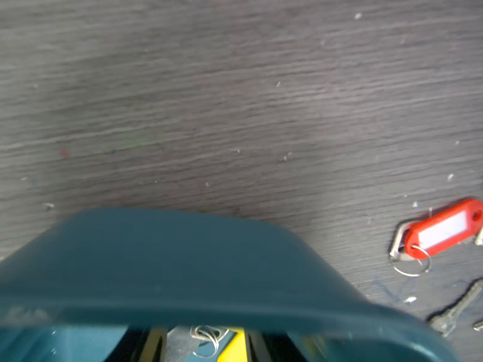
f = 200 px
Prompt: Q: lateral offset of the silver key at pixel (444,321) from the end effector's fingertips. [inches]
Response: 6.2 in to the right

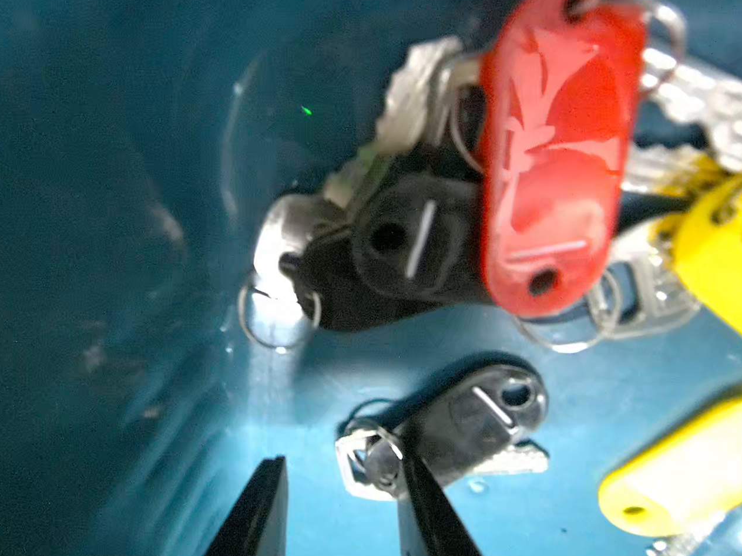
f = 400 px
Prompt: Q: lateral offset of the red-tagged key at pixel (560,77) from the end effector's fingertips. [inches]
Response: 1.1 in to the right

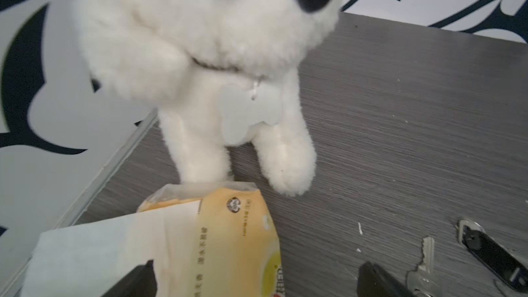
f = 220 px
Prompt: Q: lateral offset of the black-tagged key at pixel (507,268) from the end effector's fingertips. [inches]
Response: 7.9 in to the right

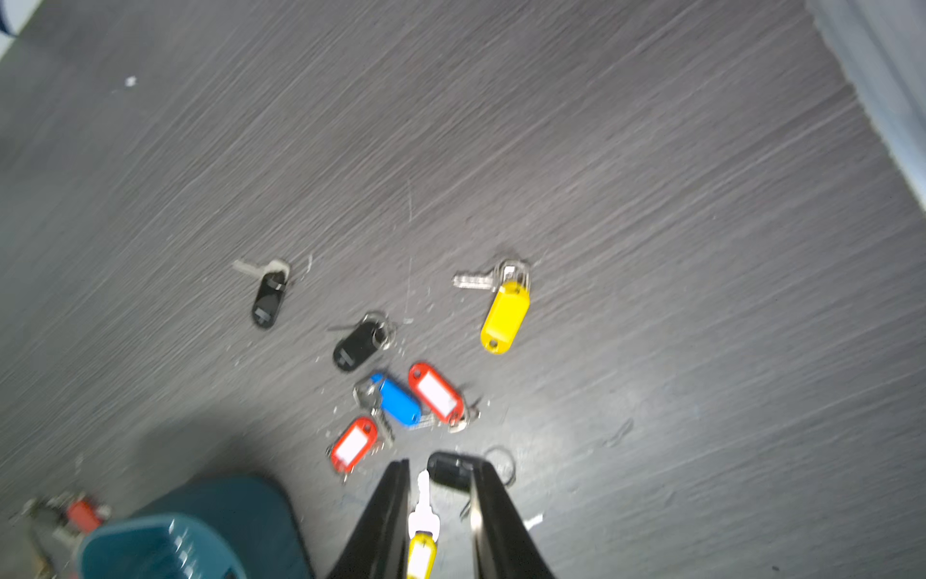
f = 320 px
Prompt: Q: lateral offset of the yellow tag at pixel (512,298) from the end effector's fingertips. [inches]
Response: 1.6 in to the right

